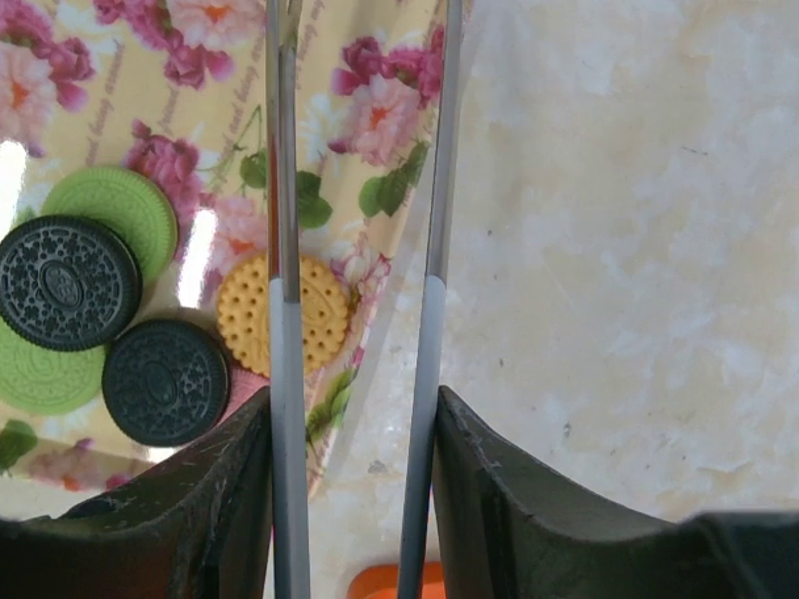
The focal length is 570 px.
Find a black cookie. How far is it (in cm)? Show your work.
Pixel: (63, 269)
Endpoints: (66, 217), (66, 350)
Apparent size = 350 − 217 = 133 px
Real size ≈ 4.5 cm
Depth = focal length × real size ÷ apparent size = 570 × 4.5 ÷ 133 = 19.3 cm
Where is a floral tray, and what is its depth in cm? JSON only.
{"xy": [107, 82], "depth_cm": 19.5}
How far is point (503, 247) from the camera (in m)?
0.230
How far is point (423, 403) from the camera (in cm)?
13.5
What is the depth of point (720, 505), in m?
0.266
